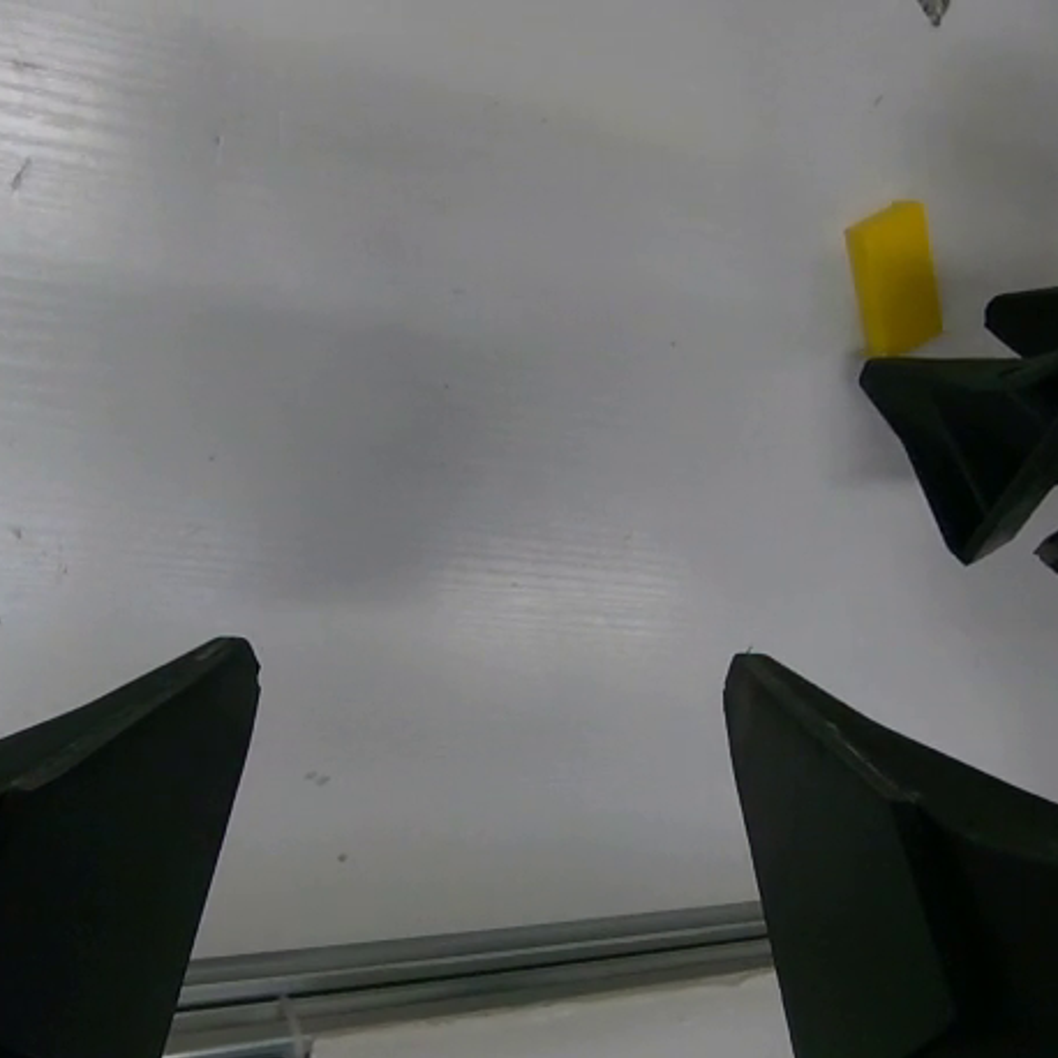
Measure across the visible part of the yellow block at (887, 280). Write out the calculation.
Real size ≈ 2.9 cm
Edge pixels: (854, 285), (934, 273)
Apparent size = √((934 - 854)² + (285 - 273)²) = 81 px
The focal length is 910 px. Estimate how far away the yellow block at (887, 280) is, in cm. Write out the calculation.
Depth = focal length × real size / apparent size = 910 × 2.9 / 81 = 32.6 cm
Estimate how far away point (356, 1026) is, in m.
0.384
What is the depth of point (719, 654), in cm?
37.4
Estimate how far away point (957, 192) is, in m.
0.325
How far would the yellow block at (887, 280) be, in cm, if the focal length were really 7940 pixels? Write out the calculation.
Depth = focal length × real size / apparent size = 7940 × 2.9 / 81 = 284.3 cm
